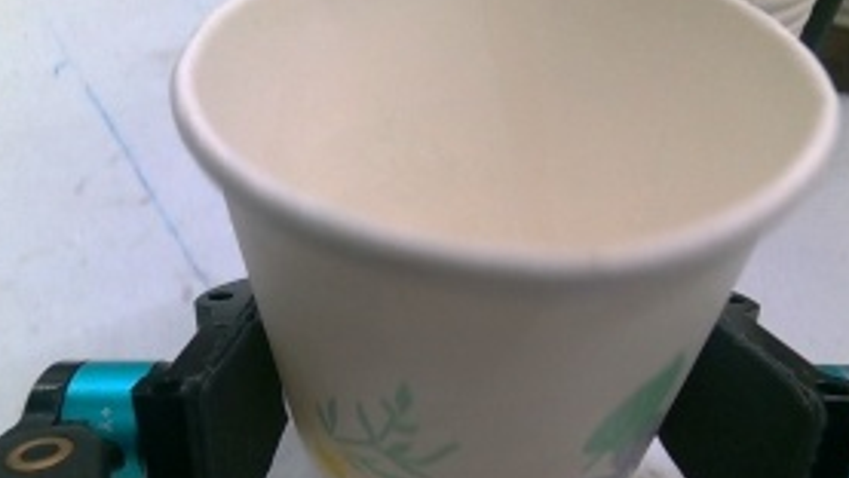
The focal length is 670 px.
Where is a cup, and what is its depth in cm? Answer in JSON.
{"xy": [510, 139], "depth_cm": 9.7}
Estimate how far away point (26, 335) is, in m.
0.147
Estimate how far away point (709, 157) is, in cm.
7.8
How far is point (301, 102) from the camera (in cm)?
8.4
